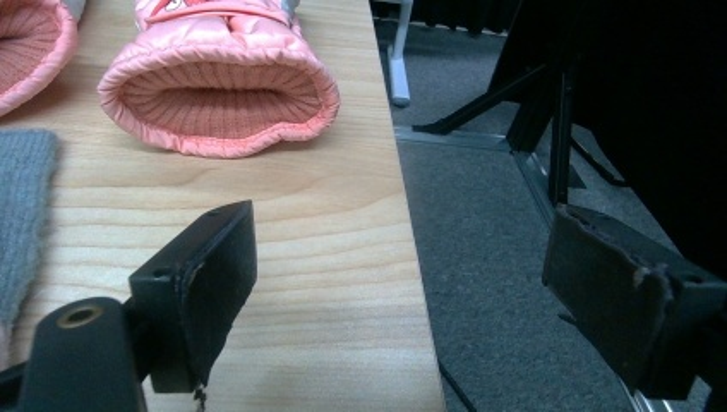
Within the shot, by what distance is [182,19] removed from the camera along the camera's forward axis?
164 millimetres

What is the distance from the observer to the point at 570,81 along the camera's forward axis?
41.52 inches

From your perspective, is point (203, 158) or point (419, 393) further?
point (203, 158)

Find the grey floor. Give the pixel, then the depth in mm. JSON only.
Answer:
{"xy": [506, 258], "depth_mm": 975}

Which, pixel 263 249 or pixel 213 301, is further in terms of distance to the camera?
pixel 263 249

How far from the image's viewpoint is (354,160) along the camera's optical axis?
0.627 ft

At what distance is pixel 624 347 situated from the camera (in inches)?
2.74

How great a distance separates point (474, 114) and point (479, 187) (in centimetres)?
26.1

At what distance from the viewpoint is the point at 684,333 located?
0.204ft

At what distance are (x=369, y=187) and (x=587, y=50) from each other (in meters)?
1.138

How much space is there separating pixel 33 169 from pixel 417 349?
167mm

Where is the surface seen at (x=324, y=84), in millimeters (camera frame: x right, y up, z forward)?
(-16, 54, 165)

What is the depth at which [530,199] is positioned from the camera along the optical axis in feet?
3.791

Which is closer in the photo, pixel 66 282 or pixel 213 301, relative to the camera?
pixel 213 301

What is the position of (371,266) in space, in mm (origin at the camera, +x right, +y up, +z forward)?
(4, -24, 147)

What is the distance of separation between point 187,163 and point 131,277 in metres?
0.123

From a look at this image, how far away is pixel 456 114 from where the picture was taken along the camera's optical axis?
1253mm

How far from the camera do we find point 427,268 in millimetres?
917
